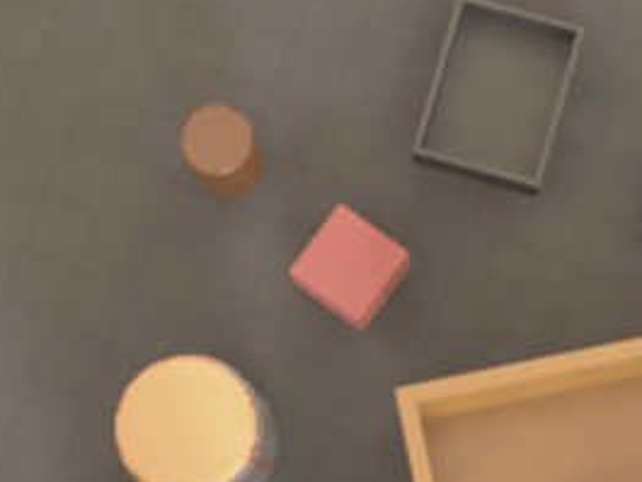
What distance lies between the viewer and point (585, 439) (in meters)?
1.205

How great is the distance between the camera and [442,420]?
1.212 metres

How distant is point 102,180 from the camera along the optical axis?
4.107 feet

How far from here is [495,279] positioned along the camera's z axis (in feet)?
4.025

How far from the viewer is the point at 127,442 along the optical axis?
43.44 inches

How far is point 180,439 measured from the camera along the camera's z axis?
1102 mm
